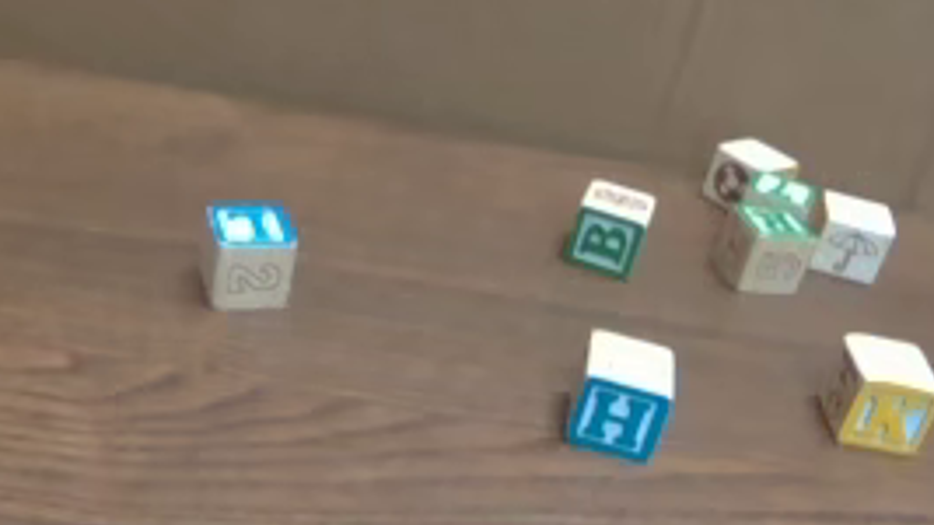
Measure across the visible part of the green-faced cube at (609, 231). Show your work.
Physical span ~ 3.9 cm
Edge pixels: (596, 271), (624, 188)
Span in the image = sqrt((624 - 596)**2 + (271 - 188)**2) = 88 px
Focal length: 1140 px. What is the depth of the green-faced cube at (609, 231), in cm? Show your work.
Distance from the camera = focal length * physical span / span in the image = 1140 * 3.9 / 88 = 50.5 cm
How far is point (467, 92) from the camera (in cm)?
63.0
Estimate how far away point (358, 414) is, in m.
0.399
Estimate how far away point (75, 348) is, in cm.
40.8
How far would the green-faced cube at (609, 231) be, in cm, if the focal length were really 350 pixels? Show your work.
Distance from the camera = focal length * physical span / span in the image = 350 * 3.9 / 88 = 15.5 cm
